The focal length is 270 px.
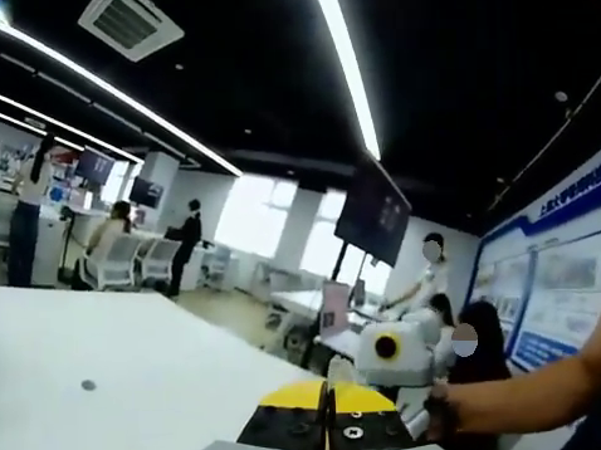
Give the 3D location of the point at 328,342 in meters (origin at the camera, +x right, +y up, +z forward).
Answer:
(0.105, -0.456, 0.961)

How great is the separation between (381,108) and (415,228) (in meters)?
2.336

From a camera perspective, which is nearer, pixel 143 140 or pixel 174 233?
pixel 174 233

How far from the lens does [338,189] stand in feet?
15.744

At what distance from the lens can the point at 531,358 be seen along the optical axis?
116.2 cm

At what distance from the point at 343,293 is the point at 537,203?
90.36 inches

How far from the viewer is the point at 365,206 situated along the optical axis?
0.988 m

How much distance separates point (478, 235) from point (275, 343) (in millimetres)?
3531

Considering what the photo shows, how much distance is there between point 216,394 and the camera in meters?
0.557

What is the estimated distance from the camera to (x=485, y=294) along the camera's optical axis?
8.570 ft

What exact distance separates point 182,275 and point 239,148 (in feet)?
7.837

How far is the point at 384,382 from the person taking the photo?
0.706 ft

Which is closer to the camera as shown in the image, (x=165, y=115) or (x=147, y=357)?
(x=147, y=357)

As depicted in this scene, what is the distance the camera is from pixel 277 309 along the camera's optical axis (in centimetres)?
236.9

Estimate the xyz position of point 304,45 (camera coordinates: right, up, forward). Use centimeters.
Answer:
(-0.8, 155.2, 191.8)

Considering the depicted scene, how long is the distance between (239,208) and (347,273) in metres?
2.560

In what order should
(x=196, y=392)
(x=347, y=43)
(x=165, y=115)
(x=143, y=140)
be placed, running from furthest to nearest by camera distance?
(x=143, y=140) → (x=165, y=115) → (x=347, y=43) → (x=196, y=392)

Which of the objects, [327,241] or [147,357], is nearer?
[147,357]

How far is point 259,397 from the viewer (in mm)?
603

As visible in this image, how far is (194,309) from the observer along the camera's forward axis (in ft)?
9.462

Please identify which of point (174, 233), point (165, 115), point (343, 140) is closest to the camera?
point (174, 233)

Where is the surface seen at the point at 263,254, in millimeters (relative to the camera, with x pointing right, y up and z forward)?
(-687, -537, 4864)

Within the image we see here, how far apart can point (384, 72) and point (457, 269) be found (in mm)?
3182
